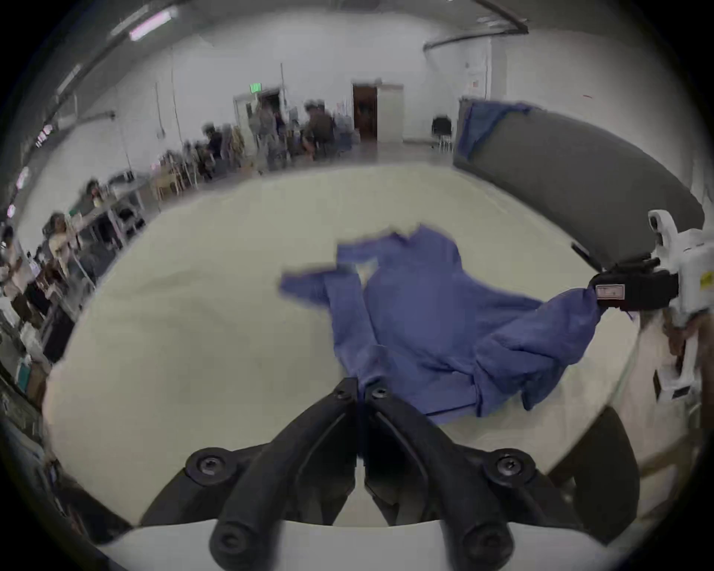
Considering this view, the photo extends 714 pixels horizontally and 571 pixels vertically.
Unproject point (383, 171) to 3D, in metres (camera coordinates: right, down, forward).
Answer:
(0.144, -0.621, 1.032)

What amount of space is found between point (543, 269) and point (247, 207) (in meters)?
1.007

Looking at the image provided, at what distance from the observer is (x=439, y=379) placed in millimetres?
195

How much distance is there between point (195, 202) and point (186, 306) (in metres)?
0.885

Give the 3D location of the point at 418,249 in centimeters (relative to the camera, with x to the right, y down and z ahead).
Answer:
(13.6, -8.1, 45.5)

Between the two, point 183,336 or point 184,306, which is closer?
point 183,336

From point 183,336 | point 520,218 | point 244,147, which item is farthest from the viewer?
point 244,147

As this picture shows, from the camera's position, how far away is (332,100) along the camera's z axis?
15.279 ft

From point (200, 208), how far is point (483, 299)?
44.63 inches

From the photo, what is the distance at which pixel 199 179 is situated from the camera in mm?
3388

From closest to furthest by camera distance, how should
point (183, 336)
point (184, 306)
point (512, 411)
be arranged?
point (512, 411) → point (183, 336) → point (184, 306)

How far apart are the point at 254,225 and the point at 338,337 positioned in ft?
1.615

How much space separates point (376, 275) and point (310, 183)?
0.718m

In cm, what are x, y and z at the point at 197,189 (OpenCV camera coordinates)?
(-318.8, -192.8, 315.9)

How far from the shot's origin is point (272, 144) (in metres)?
2.815

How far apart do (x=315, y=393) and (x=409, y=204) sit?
2.123ft

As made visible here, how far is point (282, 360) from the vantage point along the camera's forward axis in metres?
0.283

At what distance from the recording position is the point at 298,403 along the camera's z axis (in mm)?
238

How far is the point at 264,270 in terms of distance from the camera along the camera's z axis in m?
0.434

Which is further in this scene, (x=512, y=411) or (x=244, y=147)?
(x=244, y=147)

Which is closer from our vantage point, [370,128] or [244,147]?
[244,147]

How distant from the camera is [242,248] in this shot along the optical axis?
0.501 metres

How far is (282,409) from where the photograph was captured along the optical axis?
23.1 cm
